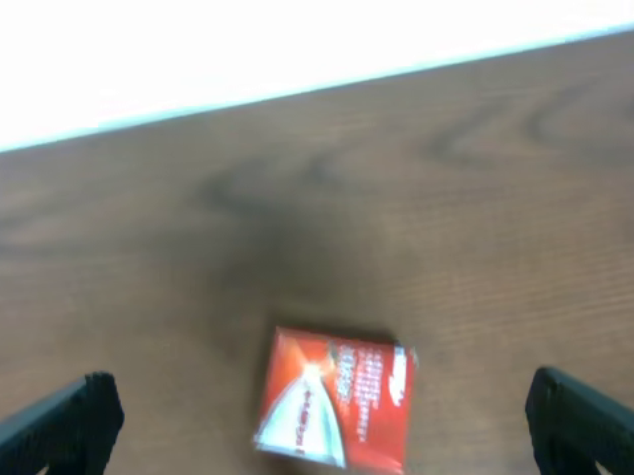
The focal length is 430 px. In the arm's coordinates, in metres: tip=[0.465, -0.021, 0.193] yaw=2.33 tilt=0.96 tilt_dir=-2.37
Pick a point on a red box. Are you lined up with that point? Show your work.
Red box: at (338, 378)
Spot straight below the gripper: (314, 442)
Gap right in the image ≈ 0.014 m
Gap up in the image ≈ 0.035 m
Image right, in the arm's axes = (cos(yaw), sin(yaw)) = (cos(2.33), sin(2.33)) = (-0.688, 0.725)
Image up, in the arm's axes = (-sin(yaw), cos(yaw)) = (-0.725, -0.688)
Move = gap right · image right + gap up · image up = 0.014 · (-0.688, 0.725) + 0.035 · (-0.725, -0.688) = (-0.035, -0.014) m
New position = tip + move = (0.465, -0.021) + (-0.035, -0.014) = (0.430, -0.035) m
Distance to move = √((-0.035)² + (-0.014)²) = 0.038 m
Lined up (within 0.02 m)? 0.038 ≥ 0.02, so no
